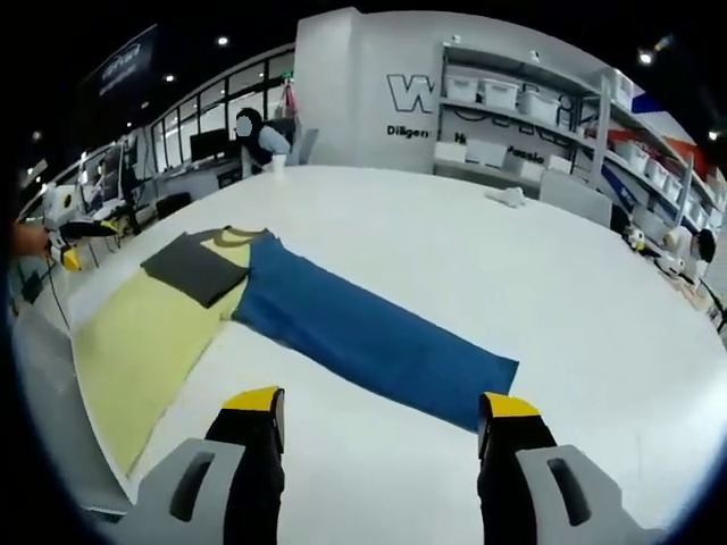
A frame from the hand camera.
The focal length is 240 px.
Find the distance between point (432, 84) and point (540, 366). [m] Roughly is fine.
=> 2.72 m.
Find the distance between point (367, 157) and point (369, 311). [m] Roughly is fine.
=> 2.67 m.
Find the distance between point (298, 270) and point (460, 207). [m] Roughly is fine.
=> 0.47 m.
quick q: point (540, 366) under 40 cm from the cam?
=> Yep.
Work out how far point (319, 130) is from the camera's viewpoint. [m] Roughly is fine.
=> 2.22 m.
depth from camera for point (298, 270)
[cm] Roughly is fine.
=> 32 cm.
